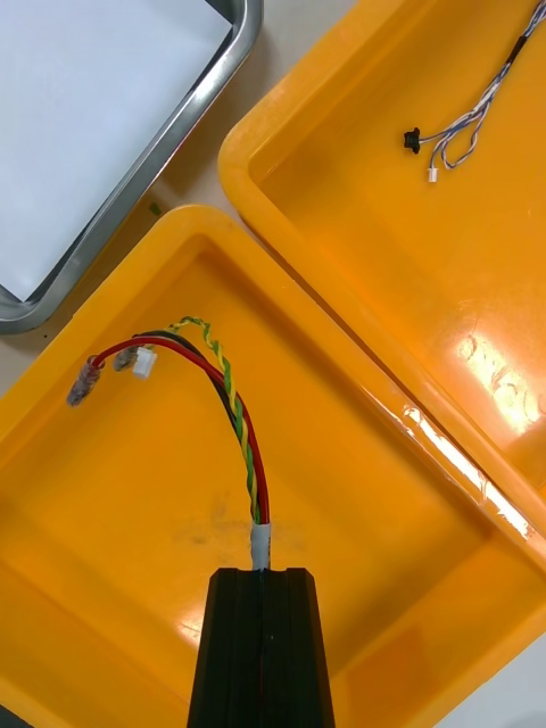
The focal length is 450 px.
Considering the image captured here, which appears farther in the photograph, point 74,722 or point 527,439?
point 527,439

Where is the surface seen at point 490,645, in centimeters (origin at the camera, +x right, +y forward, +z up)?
(14.8, 28.8, -18.3)

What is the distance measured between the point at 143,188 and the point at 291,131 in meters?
0.089

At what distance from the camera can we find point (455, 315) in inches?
12.12

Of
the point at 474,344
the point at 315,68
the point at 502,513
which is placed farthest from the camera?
the point at 474,344

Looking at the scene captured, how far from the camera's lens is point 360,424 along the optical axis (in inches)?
12.62

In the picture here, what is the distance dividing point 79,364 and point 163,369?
70mm

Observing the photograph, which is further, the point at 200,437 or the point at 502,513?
the point at 200,437

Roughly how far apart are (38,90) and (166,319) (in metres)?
0.155

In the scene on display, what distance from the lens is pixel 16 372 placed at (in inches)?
11.78

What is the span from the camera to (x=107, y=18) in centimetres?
26.1

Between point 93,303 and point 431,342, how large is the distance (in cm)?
22.0

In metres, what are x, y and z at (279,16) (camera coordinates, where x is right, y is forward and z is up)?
(0.010, 0.271, 0.212)

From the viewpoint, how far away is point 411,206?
292 mm

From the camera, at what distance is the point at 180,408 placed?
0.310 metres

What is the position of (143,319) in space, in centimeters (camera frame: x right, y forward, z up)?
(-7.9, 29.8, 3.0)

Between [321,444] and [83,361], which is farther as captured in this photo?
[321,444]

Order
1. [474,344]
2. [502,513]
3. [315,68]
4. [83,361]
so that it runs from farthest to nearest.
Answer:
[474,344]
[502,513]
[83,361]
[315,68]

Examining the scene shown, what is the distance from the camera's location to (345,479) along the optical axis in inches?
12.92

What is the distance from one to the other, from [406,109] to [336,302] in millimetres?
145

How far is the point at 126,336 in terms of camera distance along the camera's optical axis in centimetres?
30.1

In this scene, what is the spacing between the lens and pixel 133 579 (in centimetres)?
33.3

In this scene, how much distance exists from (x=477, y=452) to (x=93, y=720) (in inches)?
11.77
